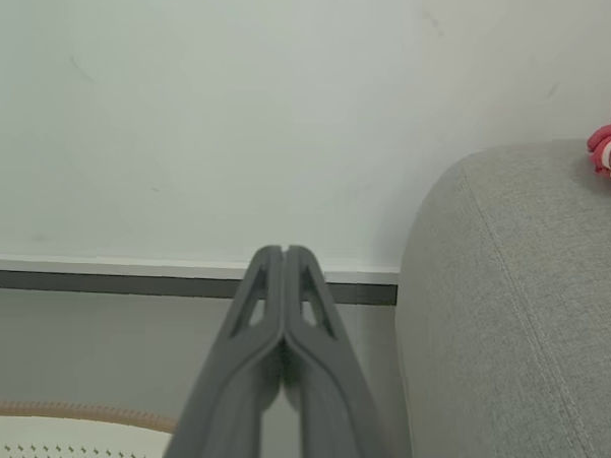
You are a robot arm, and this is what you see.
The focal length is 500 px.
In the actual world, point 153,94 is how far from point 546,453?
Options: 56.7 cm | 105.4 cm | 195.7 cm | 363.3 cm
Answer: 56.7 cm
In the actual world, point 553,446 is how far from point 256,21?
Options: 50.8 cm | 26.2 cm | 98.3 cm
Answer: 50.8 cm
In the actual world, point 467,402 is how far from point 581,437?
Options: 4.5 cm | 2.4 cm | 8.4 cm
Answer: 8.4 cm
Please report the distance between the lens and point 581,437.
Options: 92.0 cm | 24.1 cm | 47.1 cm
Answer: 24.1 cm
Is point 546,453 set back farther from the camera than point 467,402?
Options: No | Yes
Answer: No
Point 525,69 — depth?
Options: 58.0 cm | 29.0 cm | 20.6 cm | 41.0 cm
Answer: 58.0 cm
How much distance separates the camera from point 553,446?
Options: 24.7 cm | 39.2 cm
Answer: 24.7 cm
